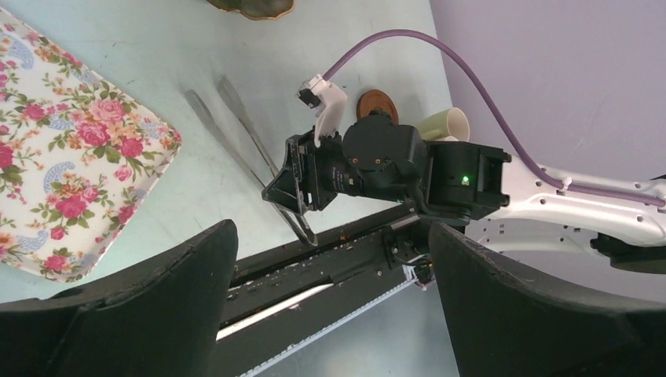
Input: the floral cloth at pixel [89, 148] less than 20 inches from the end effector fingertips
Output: yep
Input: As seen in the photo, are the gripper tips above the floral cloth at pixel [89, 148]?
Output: nope
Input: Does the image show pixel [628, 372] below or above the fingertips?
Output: below
